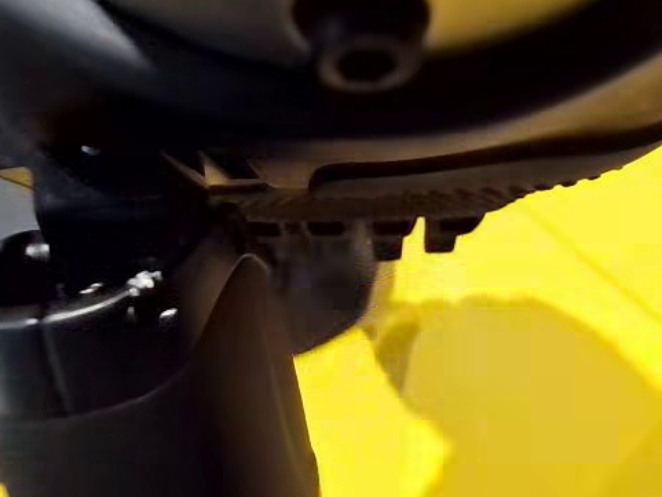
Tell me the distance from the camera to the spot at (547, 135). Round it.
From where the picture was taken, the spot at (547, 135) is about 6 cm away.
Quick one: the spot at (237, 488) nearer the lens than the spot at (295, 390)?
yep
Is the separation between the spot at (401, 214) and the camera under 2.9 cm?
nope
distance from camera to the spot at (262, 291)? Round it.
The distance between the lens and the spot at (262, 291) is 6 cm.
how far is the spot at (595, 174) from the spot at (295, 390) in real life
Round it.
distance from the spot at (295, 390) to the spot at (595, 174) is roughly 6 cm
